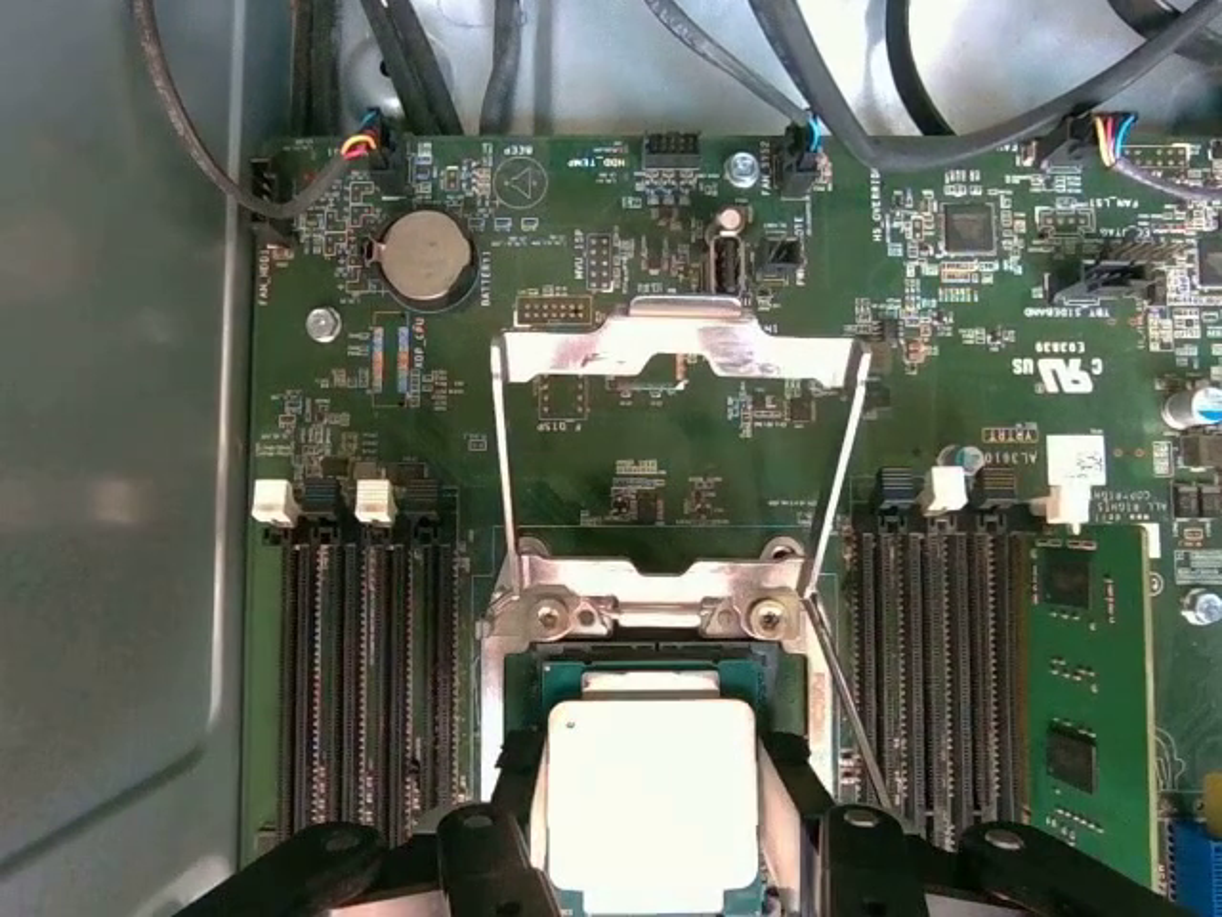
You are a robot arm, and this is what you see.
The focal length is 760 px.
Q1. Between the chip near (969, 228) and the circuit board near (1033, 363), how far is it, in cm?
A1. Roughly 3.4 cm.

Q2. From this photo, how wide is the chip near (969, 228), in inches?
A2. Best guess: 0.4 in.

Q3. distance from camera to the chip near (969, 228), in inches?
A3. Roughly 6.7 in from the viewpoint.

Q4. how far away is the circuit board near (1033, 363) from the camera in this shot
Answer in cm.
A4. Approximately 17.0 cm.

